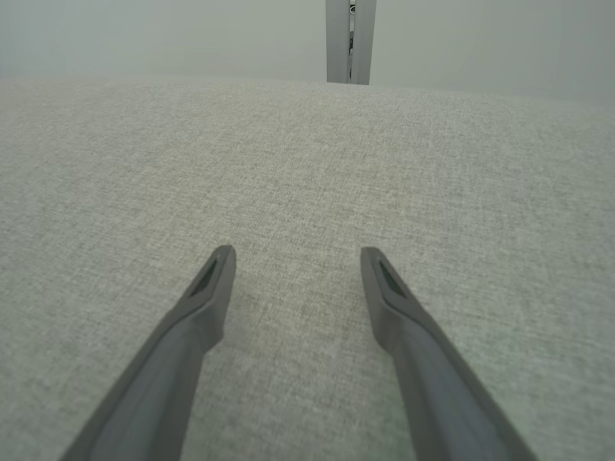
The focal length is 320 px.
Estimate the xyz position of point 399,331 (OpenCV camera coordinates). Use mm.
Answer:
(22, 24, 78)

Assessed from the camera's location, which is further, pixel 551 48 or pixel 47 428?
pixel 551 48

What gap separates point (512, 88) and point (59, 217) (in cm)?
59.1

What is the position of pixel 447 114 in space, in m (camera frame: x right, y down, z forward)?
(0.088, -0.073, 0.204)

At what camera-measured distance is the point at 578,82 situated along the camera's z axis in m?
0.462

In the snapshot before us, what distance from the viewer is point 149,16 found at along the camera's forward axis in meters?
0.570

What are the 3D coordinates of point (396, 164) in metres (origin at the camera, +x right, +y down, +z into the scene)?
(0.044, -0.033, 0.159)

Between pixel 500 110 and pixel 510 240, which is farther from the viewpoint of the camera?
pixel 500 110

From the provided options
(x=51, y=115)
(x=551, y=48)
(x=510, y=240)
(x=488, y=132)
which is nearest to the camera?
(x=510, y=240)

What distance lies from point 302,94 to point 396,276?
0.636 feet

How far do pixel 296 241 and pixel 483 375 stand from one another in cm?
7.2

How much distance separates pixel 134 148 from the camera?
185 millimetres

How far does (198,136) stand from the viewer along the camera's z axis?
0.191 m

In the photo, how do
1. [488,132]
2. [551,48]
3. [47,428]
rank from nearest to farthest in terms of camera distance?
1. [47,428]
2. [488,132]
3. [551,48]

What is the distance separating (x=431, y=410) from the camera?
6.2 centimetres

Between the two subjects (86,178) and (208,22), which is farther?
(208,22)

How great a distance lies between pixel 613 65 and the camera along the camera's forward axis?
1.428ft

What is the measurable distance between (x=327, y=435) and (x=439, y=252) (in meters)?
0.072

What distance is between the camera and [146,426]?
5.3 centimetres

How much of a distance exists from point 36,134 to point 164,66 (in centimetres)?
50.5

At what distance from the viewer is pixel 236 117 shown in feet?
0.689

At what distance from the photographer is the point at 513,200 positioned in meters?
0.138

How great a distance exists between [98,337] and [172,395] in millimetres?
56
